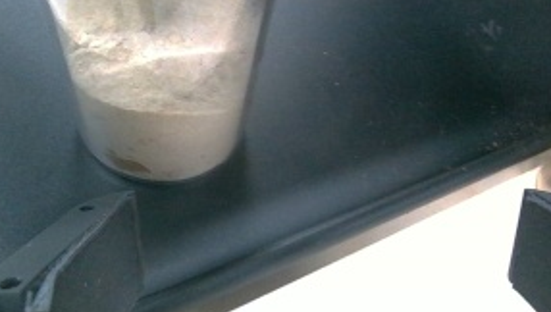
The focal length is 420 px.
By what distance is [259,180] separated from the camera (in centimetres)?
15.5

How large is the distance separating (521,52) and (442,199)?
4.65 inches

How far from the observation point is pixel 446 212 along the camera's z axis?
0.172 meters

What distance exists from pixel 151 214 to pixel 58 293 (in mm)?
76

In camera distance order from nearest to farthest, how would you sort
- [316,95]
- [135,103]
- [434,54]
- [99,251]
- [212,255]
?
1. [99,251]
2. [135,103]
3. [212,255]
4. [316,95]
5. [434,54]

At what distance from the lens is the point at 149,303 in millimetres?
120

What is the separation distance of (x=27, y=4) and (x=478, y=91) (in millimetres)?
209

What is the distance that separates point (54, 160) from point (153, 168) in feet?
0.119

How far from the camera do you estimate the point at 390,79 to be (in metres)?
0.199

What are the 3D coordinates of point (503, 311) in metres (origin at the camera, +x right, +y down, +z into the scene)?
(0.085, 0.058, 0.150)

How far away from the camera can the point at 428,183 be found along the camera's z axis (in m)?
0.165

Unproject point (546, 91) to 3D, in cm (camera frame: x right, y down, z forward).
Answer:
(14.2, -3.4, 21.6)

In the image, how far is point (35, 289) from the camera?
6.1 cm

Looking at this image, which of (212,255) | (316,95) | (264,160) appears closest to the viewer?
(212,255)

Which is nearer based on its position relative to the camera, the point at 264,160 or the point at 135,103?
the point at 135,103

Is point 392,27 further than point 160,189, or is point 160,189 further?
point 392,27

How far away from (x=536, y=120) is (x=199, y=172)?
16.6 centimetres

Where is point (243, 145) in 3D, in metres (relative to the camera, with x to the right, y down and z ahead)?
(-0.012, -0.004, 0.162)

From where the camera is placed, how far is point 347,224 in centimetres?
14.5

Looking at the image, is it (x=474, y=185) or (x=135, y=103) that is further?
(x=474, y=185)

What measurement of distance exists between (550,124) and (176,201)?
182mm

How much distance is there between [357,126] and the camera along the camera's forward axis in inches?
7.03

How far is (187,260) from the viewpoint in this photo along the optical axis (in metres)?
0.133
